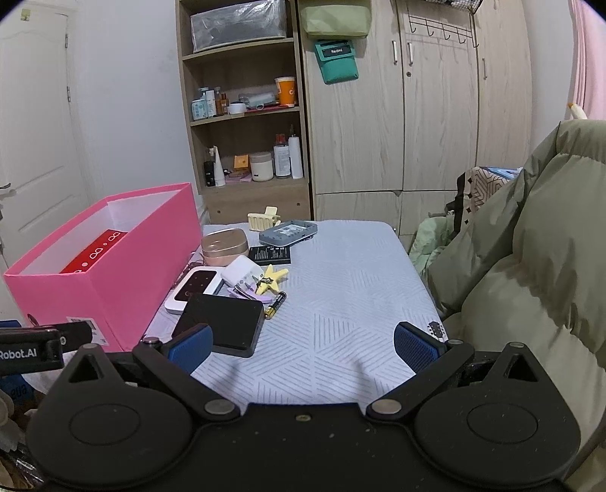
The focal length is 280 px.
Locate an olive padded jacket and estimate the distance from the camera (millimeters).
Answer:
(530,265), 292 millimeters

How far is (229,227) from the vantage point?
0.55 m

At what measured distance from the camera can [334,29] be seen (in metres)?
0.72

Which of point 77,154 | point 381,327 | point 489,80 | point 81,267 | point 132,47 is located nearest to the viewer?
point 381,327

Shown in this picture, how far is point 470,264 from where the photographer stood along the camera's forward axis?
50.4 centimetres

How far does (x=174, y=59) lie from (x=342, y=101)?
37.27 inches

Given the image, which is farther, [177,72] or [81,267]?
[177,72]

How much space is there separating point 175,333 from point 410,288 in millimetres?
285

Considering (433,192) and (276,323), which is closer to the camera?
(276,323)

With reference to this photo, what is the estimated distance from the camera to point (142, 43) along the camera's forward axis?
3.282ft

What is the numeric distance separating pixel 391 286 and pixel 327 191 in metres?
0.86

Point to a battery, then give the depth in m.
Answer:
[275, 305], 0.321 m

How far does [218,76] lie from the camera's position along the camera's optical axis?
1.11m

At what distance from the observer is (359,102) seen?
3.122ft

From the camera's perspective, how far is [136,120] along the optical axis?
4.099ft

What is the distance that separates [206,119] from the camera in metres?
1.03

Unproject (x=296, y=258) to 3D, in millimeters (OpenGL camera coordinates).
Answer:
(-7, 5, -425)

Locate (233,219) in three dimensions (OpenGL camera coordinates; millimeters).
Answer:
(-305, 189, -1235)

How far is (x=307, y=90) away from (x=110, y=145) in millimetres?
1224
